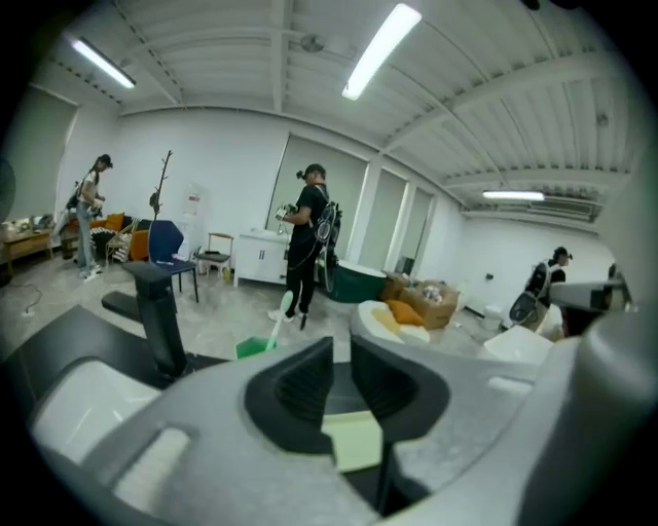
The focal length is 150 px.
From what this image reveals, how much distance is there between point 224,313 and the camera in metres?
1.359

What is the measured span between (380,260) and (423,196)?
1.835m

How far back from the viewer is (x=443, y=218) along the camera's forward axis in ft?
10.849

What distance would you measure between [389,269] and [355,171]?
209.5cm

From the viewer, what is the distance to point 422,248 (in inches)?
134.04

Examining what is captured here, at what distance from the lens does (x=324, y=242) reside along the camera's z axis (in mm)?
1383

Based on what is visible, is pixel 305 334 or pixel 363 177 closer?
pixel 305 334

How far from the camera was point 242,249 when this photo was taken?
1865 millimetres

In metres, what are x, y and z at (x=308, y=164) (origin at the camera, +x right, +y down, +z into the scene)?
(-0.474, -1.650, 2.417)

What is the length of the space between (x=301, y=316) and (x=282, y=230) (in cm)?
140.8

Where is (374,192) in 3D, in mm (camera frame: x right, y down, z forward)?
(715, -1265, 2725)

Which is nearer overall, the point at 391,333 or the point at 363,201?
the point at 391,333

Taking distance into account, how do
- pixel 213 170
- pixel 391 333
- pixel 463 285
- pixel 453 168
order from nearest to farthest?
pixel 391 333, pixel 213 170, pixel 453 168, pixel 463 285

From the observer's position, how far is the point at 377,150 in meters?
2.557

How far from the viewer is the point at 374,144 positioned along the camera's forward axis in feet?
7.493

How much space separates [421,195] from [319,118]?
265.2cm

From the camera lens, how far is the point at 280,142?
2.108 metres
